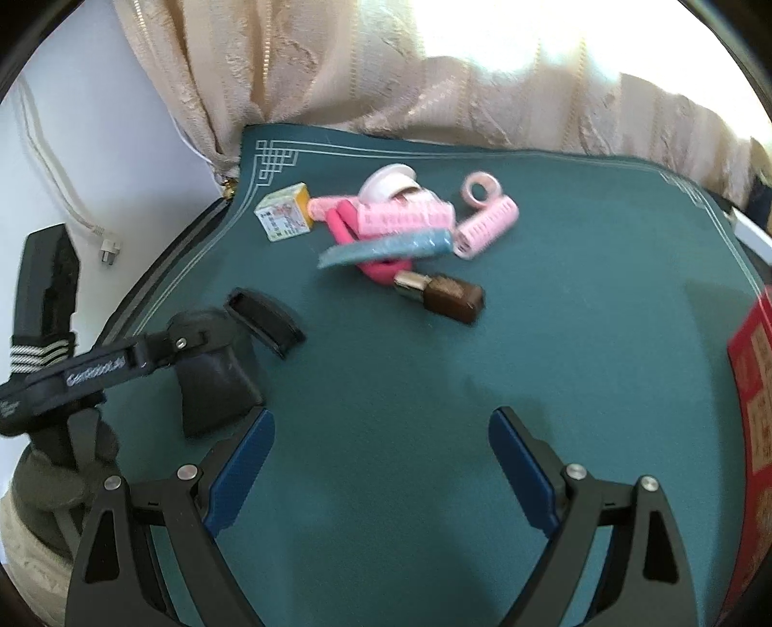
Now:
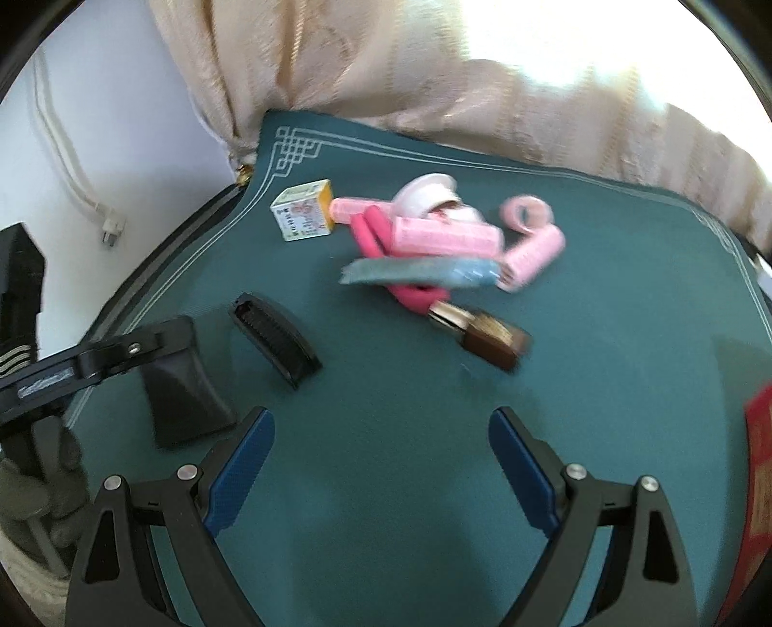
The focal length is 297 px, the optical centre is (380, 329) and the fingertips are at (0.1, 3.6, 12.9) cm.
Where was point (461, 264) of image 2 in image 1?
[419, 237]
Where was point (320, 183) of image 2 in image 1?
[297, 186]
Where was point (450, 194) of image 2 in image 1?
[410, 181]
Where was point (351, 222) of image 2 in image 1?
[326, 217]
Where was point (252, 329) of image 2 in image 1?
[245, 315]
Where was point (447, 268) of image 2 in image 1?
[406, 242]
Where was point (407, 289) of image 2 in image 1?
[374, 265]
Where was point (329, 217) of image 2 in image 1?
[307, 216]
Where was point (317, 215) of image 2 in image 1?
[296, 215]
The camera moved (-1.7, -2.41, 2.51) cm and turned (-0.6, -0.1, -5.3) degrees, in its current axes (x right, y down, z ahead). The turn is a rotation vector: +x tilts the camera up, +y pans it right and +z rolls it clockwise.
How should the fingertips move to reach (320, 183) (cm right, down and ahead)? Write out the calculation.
Match in image 1: (297, 186)
Lens distortion: too large to triangulate
Estimated depth ≈ 27.4 cm
Right of the camera ≈ -6.1 cm
Down from the camera ≈ -15.0 cm
Offset = (right, down, depth) − fingertips = (-6.1, -15.0, 27.4) − (0.1, 3.6, 12.9) = (-6.2, -18.6, 14.5) cm
Is that point where the fingertips would close? no
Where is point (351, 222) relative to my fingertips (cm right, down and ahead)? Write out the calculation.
Match in image 1: (326, 217)
Lens distortion: too large to triangulate
Estimated depth ≈ 23.7 cm
Right of the camera ≈ -2.4 cm
Down from the camera ≈ -9.0 cm
Offset = (right, down, depth) − fingertips = (-2.4, -9.0, 23.7) − (0.1, 3.6, 12.9) = (-2.5, -12.6, 10.8) cm
Is that point where the fingertips would close? no
